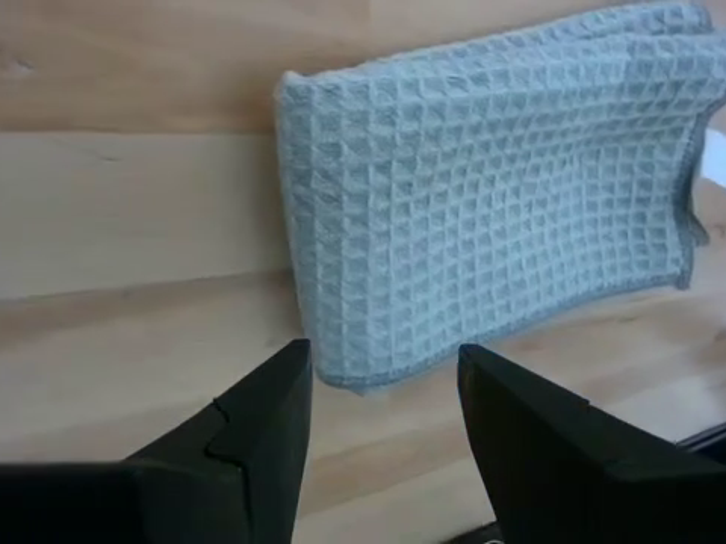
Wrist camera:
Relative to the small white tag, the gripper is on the left.
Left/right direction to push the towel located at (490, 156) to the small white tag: right.
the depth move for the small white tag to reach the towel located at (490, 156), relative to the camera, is closer
